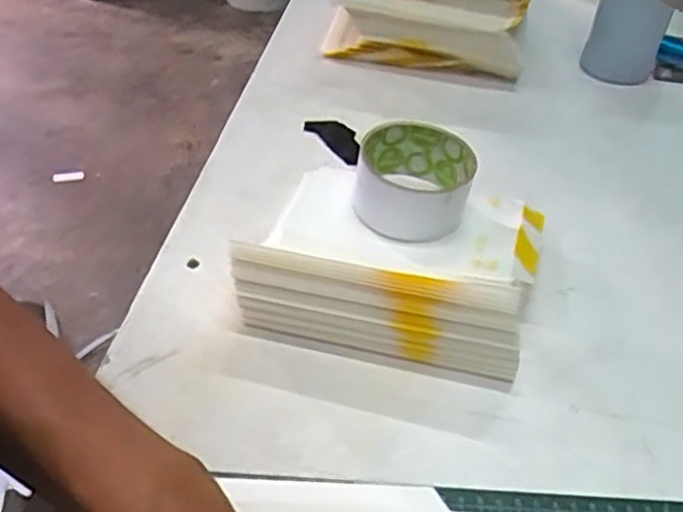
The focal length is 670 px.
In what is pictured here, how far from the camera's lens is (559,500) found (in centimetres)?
35.2

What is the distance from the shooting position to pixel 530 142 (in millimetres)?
660

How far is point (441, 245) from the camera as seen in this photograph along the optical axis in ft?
1.536

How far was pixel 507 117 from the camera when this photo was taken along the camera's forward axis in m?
0.682

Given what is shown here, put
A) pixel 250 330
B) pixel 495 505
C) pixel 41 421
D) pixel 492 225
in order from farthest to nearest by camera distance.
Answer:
pixel 492 225 > pixel 250 330 > pixel 495 505 > pixel 41 421

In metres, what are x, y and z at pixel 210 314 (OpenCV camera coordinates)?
(-0.086, 0.038, 0.441)

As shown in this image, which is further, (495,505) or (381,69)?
(381,69)

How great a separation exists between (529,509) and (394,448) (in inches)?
3.04

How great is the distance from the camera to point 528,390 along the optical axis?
1.343 ft

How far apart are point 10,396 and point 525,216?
37.0 cm

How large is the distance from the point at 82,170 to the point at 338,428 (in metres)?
1.697

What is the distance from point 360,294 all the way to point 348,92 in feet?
1.241

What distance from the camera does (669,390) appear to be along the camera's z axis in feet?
1.336

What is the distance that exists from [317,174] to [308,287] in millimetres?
175

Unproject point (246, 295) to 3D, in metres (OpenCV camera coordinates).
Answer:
(-0.059, 0.025, 0.414)

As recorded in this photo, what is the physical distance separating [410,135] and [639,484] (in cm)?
28.8

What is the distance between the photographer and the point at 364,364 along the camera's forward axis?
1.367ft

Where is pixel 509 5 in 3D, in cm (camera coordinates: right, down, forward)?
(17.9, -26.6, 70.7)

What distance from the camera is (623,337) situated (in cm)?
44.9

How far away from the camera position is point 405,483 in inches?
13.82

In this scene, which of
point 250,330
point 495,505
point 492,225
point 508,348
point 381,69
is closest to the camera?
point 495,505

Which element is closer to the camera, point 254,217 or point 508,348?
point 508,348

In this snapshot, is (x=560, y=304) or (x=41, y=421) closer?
(x=41, y=421)
